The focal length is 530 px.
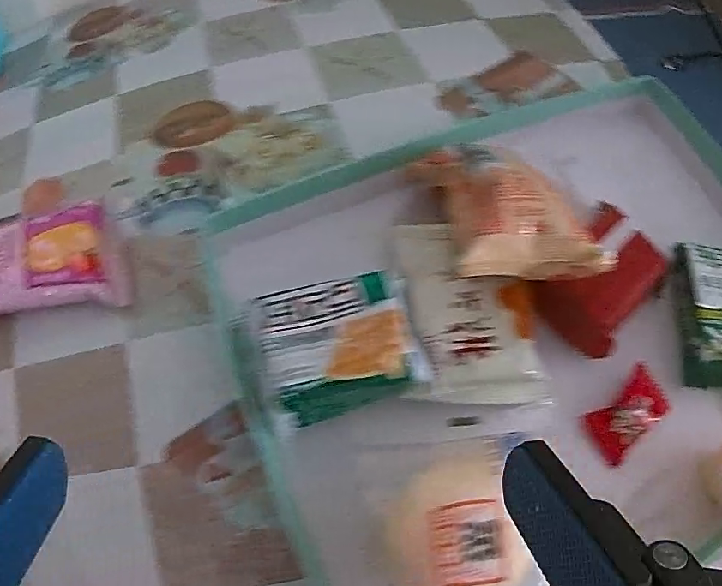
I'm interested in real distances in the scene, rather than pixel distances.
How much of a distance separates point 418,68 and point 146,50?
195 mm

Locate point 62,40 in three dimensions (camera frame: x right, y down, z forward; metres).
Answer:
(-0.238, -0.210, 0.345)

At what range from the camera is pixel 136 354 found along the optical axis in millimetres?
229

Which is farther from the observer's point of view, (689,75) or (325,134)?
(689,75)

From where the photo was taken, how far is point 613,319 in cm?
20.5

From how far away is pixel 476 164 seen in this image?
219 mm

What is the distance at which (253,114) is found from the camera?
0.295 meters

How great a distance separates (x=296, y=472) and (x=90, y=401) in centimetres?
10.2

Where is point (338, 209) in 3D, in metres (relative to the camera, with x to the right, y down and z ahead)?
(-0.011, -0.041, 0.259)

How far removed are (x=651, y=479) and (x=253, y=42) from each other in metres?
0.349

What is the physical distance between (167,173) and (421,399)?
0.184 meters

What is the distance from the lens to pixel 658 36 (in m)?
0.344

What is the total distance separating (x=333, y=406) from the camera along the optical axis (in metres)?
0.195

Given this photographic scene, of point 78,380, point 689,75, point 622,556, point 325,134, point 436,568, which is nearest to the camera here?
point 622,556

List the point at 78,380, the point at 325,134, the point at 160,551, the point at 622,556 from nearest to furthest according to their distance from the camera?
the point at 622,556 → the point at 160,551 → the point at 78,380 → the point at 325,134

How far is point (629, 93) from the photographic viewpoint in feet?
0.925

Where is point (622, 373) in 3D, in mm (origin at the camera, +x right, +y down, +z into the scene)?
(123, 37, 224)

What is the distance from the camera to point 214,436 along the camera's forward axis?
21.4 cm

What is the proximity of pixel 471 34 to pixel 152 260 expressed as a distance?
258mm

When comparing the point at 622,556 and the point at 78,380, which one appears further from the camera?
the point at 78,380

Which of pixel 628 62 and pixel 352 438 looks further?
pixel 628 62

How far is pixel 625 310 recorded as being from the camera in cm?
20.8

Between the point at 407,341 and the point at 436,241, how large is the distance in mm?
64
